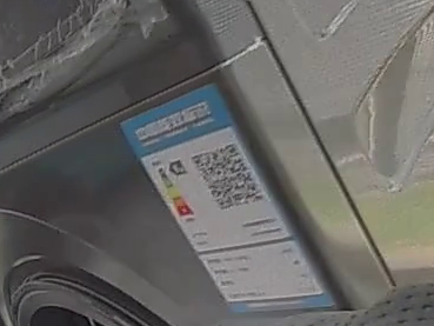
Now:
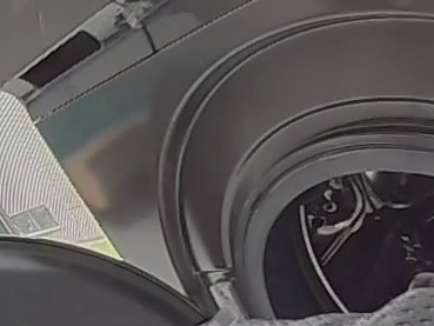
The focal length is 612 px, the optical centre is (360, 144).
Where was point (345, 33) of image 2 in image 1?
[17, 219]
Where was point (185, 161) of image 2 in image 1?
out of view
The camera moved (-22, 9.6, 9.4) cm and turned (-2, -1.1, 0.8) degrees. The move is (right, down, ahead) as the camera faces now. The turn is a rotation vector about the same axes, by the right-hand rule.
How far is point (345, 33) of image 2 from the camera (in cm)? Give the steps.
Same point in image 1: (17, 219)
Lens distortion: too large to triangulate
Depth ~ 29.7 cm
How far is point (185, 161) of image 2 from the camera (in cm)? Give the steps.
Same point in image 1: out of view, so can't triangulate
Depth ~ 41.6 cm
